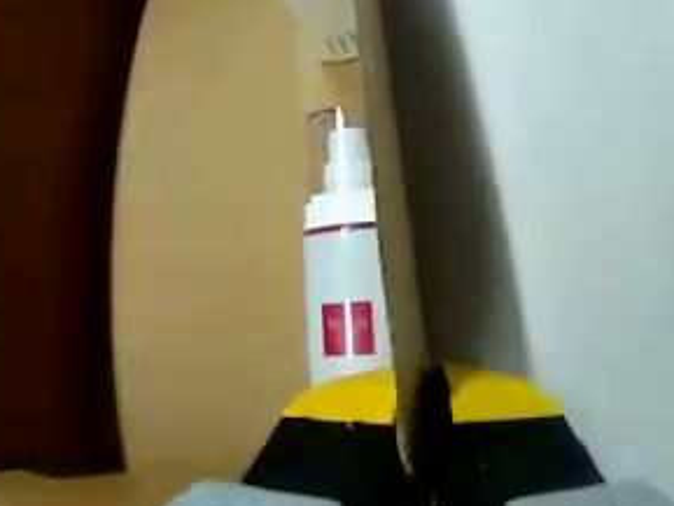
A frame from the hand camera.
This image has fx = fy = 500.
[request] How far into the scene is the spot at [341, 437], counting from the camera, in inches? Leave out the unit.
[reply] 3.3
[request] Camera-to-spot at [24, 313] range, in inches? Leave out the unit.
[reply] 6.6
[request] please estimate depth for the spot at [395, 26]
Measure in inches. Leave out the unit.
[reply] 7.5
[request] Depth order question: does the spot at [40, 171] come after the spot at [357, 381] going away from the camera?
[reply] Yes
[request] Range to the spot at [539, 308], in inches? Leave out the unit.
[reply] 6.1
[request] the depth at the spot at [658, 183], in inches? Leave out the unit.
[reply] 5.9
